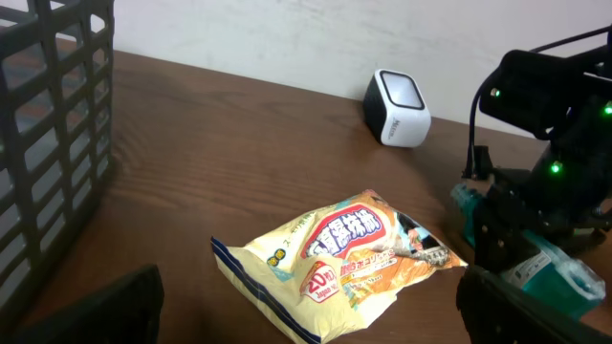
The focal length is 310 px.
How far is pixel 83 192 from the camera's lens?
23.7cm

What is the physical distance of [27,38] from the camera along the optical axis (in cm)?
13.9

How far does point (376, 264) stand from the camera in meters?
0.251

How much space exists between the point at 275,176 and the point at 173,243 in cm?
14.6

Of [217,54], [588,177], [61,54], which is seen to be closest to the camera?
[61,54]

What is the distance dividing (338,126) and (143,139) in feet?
0.961

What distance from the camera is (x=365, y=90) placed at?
0.624m

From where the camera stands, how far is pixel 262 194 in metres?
0.350

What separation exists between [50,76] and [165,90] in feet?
1.081

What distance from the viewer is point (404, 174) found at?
18.28 inches

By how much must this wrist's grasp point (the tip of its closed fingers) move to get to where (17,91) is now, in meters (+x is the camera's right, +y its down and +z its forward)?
(-0.128, -0.070, 0.041)

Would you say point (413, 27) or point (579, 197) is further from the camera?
point (413, 27)

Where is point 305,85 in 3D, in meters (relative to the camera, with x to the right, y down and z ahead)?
(-0.005, -0.170, 0.605)

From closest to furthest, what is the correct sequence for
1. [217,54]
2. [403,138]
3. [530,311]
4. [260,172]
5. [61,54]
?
[530,311], [61,54], [260,172], [403,138], [217,54]

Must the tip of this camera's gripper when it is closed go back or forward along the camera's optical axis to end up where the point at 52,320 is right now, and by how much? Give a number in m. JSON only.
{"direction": "back", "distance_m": 0.034}

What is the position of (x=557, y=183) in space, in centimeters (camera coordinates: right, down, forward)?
(21.9, 1.0, 26.9)

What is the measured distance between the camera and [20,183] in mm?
153

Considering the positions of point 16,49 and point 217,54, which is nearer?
point 16,49

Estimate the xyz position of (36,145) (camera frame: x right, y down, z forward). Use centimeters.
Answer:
(-15.1, -1.5, 17.0)

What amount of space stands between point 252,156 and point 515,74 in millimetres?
295

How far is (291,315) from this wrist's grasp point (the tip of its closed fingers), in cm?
14.0

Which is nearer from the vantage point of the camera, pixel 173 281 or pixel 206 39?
pixel 173 281

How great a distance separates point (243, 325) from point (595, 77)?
1.115ft

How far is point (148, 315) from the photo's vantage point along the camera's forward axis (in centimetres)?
8.8

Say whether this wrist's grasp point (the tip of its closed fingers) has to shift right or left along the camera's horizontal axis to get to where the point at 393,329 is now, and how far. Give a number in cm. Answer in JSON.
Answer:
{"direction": "right", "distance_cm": 7.5}

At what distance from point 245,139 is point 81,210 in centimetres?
21.5

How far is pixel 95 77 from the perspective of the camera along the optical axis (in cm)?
20.8
